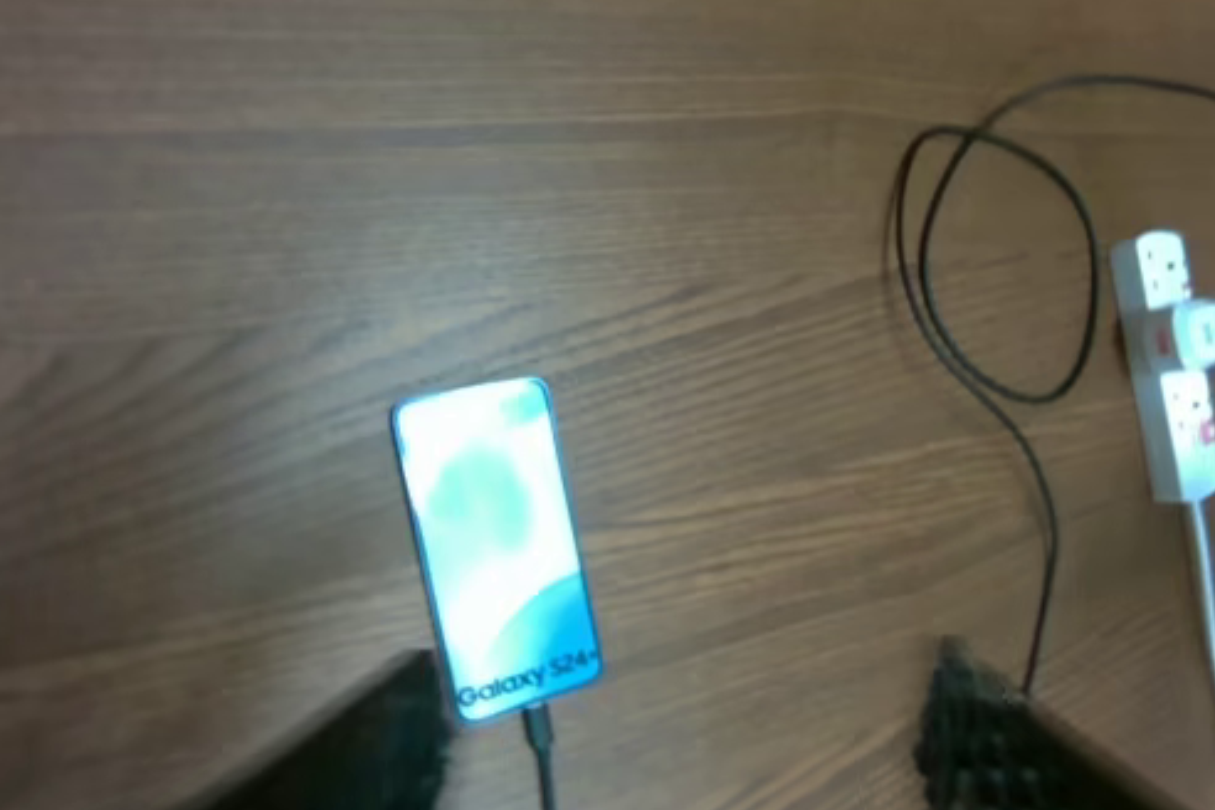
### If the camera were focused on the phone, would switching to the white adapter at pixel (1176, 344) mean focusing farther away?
Yes

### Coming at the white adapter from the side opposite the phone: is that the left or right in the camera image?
Right

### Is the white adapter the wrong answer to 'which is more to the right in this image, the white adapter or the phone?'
No

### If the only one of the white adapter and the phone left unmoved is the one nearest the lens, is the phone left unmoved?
Yes

